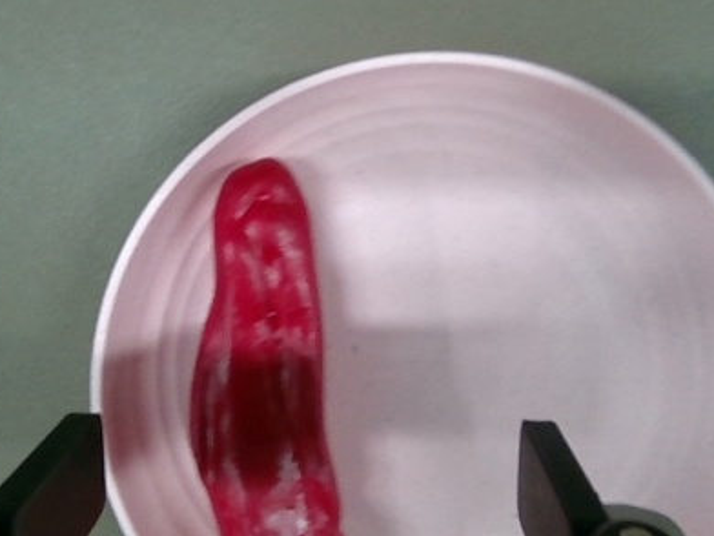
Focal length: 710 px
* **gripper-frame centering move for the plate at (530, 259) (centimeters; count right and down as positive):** (7, -4)
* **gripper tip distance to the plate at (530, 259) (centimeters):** 10
